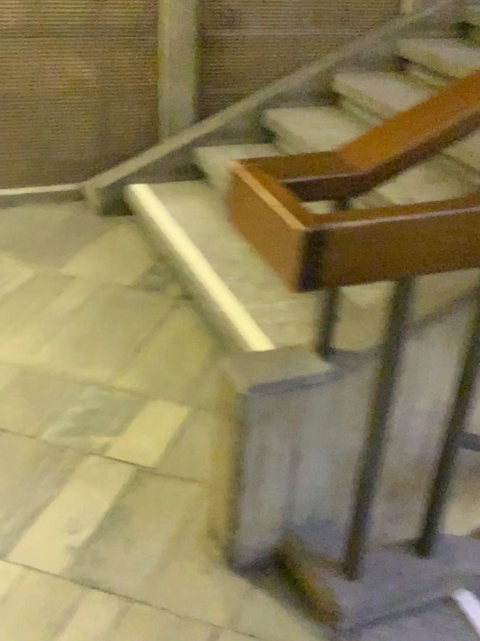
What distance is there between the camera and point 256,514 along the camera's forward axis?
5.77 feet

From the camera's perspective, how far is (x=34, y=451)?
2.14m

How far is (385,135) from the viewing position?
1.46 m

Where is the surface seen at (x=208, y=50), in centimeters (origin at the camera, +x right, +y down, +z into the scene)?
(-14, -120, 357)

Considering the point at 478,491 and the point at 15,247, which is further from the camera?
the point at 15,247

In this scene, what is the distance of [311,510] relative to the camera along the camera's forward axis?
1.80 m

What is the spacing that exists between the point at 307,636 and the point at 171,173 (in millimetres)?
2429

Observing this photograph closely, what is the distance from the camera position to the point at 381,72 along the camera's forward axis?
11.9 ft

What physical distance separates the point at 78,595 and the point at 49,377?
33.9 inches

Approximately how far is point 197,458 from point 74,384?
0.51m

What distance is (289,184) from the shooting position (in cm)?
139

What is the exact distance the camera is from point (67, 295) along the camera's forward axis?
289cm

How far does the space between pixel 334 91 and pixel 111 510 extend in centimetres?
237

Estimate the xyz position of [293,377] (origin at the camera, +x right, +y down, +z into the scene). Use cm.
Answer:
(11, 12, 161)

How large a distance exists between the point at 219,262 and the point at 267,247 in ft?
4.84

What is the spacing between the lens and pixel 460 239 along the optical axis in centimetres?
132

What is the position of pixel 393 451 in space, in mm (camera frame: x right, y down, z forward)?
(363, 309, 1861)

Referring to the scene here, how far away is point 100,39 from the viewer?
11.1 feet

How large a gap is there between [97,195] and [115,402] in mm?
1519
